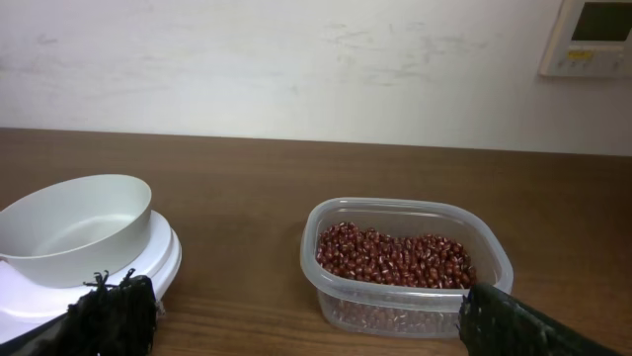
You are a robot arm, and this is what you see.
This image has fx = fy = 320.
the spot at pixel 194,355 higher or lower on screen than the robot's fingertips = Lower.
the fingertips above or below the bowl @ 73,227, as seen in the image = Below.
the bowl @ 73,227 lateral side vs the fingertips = Left.
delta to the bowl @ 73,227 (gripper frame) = 24.0 cm to the left / 10.6 cm down / 19.4 cm forward.
